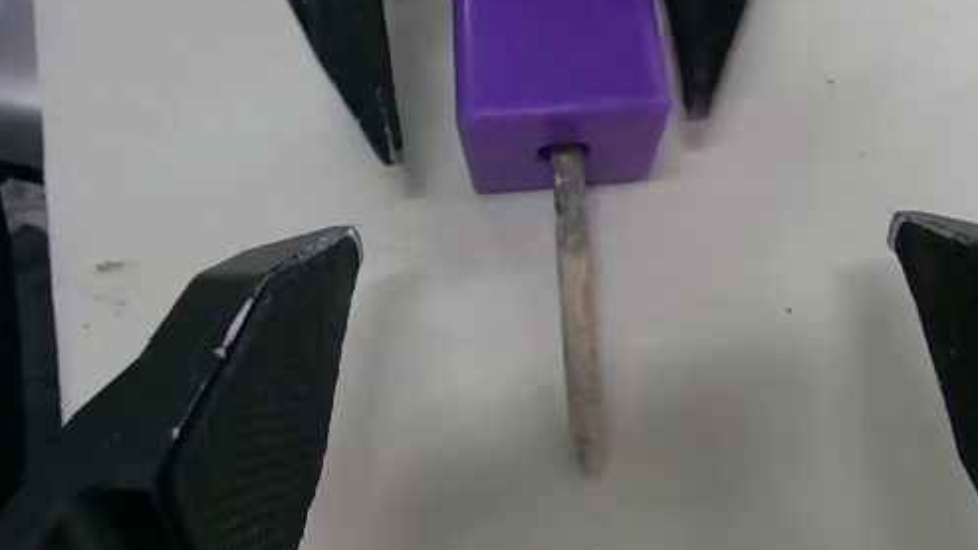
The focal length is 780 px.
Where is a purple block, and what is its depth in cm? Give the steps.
Location: (560, 54)
Opposite edges: (457, 70), (662, 53)
Span in pixels = sqrt((662 - 457)^2 + (70 - 53)^2) = 206 px
Physical span: about 2.8 cm
Distance from the camera = focal length * physical span / span in pixels = 780 * 2.8 / 206 = 10.6 cm
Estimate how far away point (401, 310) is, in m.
0.12
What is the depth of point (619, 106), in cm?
10.3
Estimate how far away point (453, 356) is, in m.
0.12
